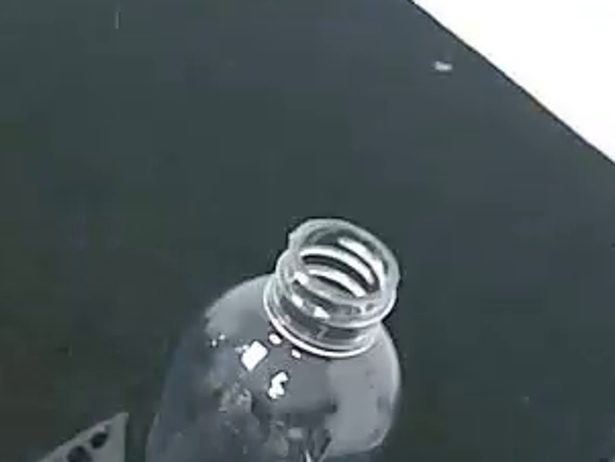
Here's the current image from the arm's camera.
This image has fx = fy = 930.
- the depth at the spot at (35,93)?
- approx. 0.356 meters
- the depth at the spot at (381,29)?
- approx. 0.451 meters
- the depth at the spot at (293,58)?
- approx. 0.416 meters
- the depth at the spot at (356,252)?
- approx. 0.167 meters
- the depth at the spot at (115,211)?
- approx. 0.323 meters
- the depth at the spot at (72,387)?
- approx. 0.266 meters
